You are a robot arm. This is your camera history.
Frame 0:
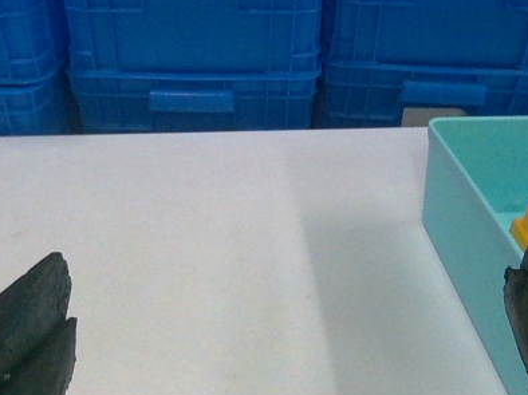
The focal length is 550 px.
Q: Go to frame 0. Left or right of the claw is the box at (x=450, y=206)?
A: Right.
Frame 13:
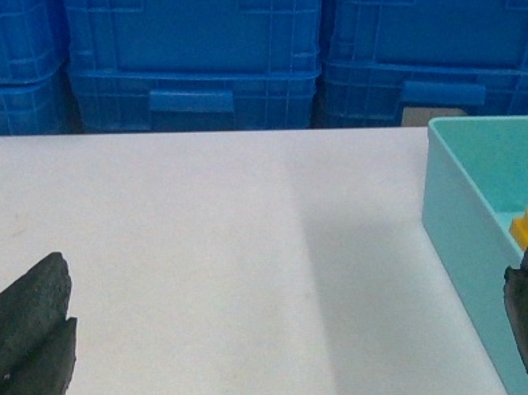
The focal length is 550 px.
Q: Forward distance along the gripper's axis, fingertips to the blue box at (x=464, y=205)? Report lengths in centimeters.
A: Approx. 23 centimetres.
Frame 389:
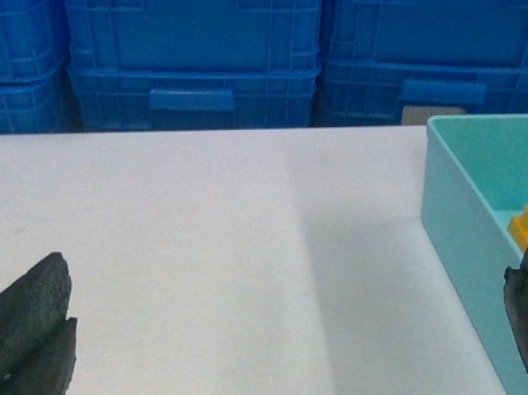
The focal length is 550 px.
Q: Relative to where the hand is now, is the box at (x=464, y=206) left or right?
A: Right.
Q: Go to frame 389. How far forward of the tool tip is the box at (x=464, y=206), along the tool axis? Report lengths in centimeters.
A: Approx. 23 centimetres.
